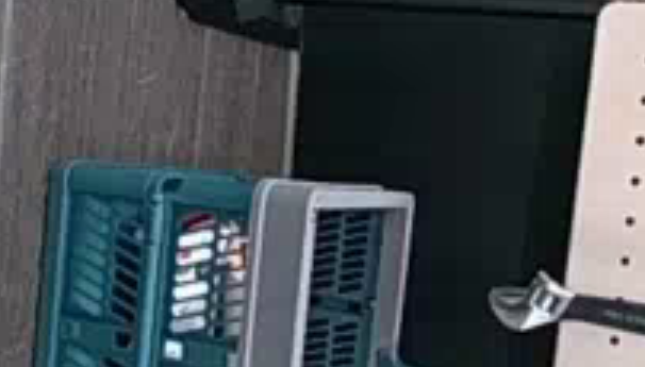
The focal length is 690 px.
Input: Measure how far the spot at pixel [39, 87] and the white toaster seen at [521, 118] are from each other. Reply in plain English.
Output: I can't tell, because I don't see any white toaster.
